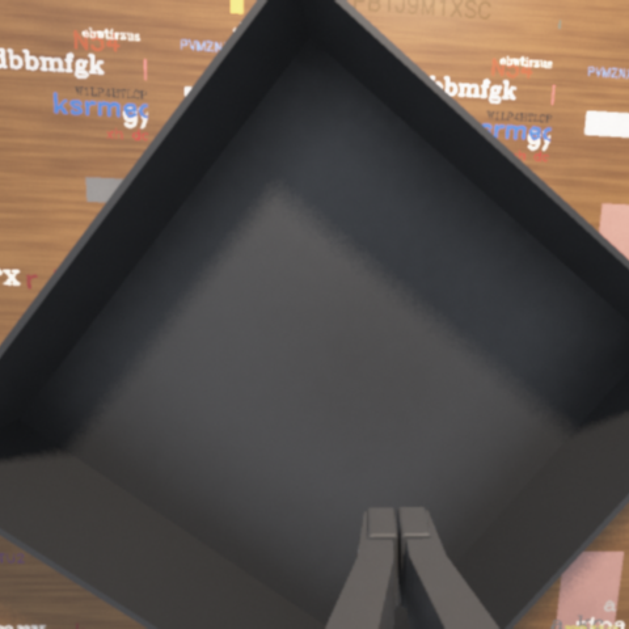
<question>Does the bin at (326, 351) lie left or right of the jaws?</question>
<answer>left</answer>
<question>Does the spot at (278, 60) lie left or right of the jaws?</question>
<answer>left</answer>
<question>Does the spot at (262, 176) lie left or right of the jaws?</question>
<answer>left</answer>
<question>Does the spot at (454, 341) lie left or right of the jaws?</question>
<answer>right</answer>
